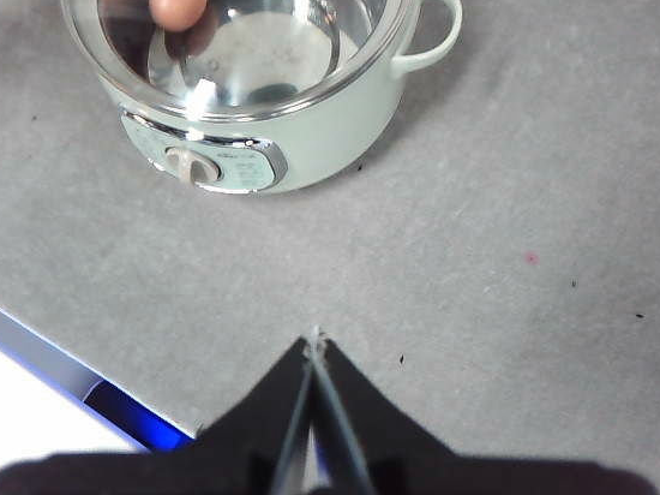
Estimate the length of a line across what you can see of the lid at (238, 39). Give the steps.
True size ≈ 20.6 cm
Opposite edges: (78, 39), (390, 39)
Size in pixels = 390 - 78 = 312 px
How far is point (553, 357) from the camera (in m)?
0.411
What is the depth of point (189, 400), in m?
0.417
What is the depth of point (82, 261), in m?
0.453
